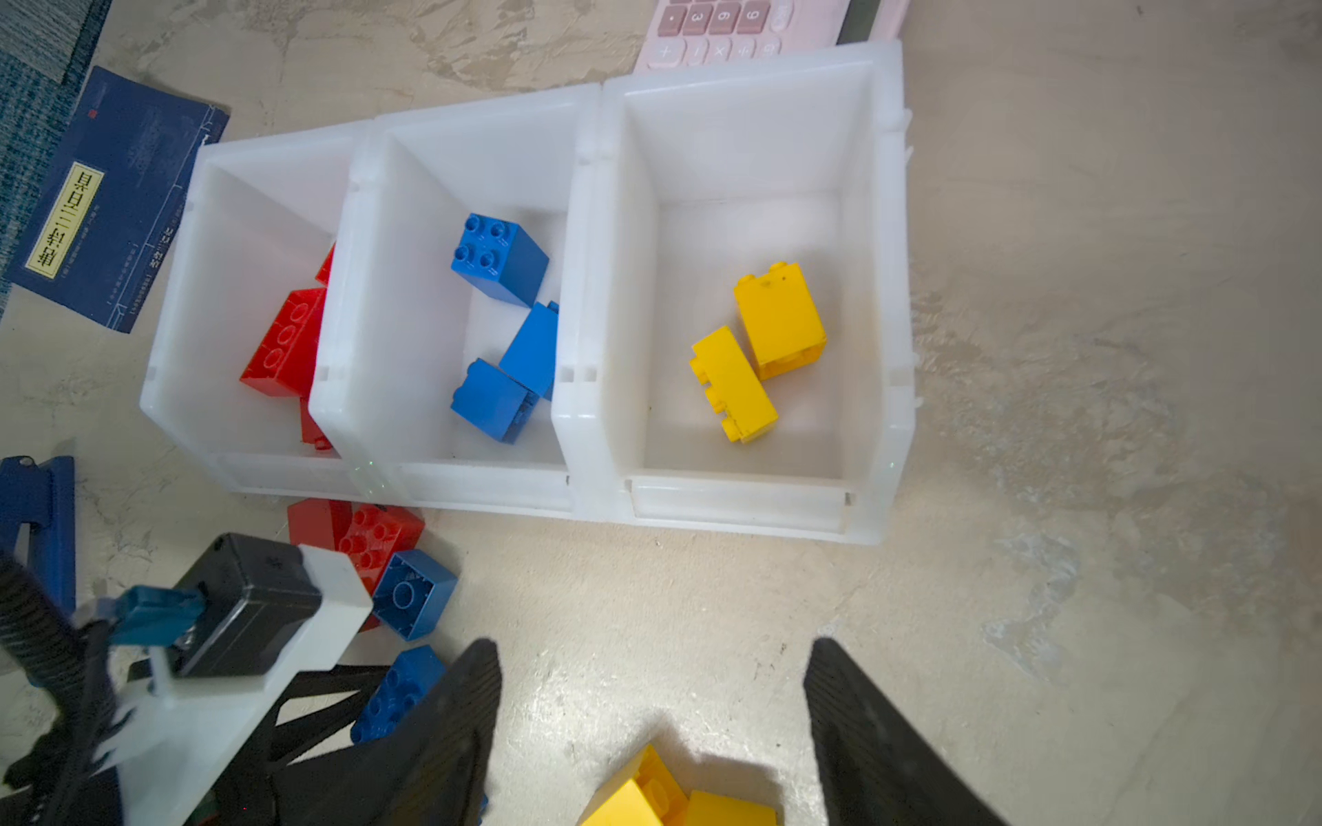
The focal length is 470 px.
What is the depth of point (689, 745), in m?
0.23
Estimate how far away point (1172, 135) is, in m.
0.22
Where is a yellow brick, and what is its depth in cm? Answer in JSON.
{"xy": [640, 798], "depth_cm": 19.8}
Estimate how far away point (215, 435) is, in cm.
26.5
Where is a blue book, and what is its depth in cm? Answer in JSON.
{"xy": [103, 225], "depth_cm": 37.9}
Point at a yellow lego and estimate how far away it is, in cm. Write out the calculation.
Location: (778, 311)
Opposite edges: (746, 331), (815, 305)
Apparent size = √((815 − 746)² + (331 − 305)²) = 74 px
Actual size ≈ 3.2 cm
Depth = focal length × actual size ÷ apparent size = 470 × 3.2 ÷ 74 = 20.3 cm
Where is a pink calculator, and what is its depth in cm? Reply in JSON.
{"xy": [699, 32], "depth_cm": 26.9}
